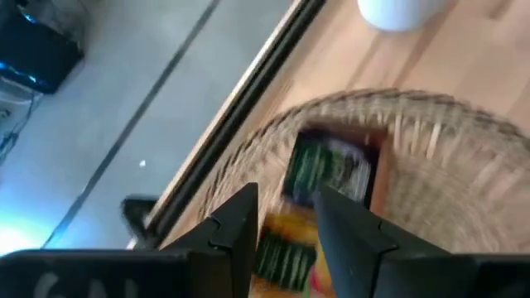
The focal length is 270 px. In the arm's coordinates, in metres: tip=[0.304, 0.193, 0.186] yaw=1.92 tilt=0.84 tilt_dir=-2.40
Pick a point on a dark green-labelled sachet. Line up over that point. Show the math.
Dark green-labelled sachet: pixel (327, 169)
Where the gripper would land: (349, 236)
Offset right in the image ≈ -0.004 m
Offset up in the image ≈ 0.049 m
Image right, in the arm's axes = (cos(yaw), sin(yaw)) = (cos(1.92), sin(1.92)) = (-0.342, 0.940)
Image up, in the arm's axes = (-sin(yaw), cos(yaw)) = (-0.940, -0.342)
Move = offset right × image right + offset up × image up = -0.004 × (-0.342, 0.940) + 0.049 × (-0.940, -0.342) = (-0.045, -0.021) m
New position = tip + move = (0.304, 0.193) + (-0.045, -0.021) = (0.259, 0.172) m
Length of the move = √((-0.045)² + (-0.021)²) = 0.050 m
Already lined up (within 0.02 m)? 0.050 ≥ 0.02, so no
